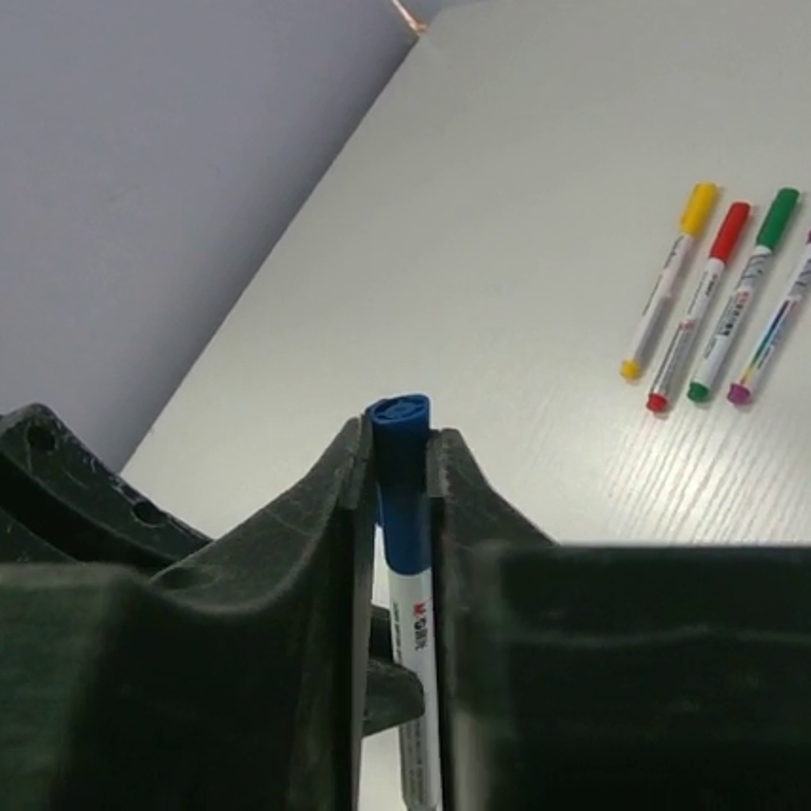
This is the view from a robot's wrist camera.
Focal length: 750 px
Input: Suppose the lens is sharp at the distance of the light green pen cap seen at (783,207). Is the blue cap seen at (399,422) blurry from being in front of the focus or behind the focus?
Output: in front of the focus
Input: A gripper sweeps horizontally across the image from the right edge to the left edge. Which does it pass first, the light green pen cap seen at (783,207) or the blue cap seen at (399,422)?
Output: the light green pen cap
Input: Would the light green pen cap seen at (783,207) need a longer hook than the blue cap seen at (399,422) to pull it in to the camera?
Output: yes
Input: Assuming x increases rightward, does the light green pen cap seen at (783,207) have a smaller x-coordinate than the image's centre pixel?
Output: no
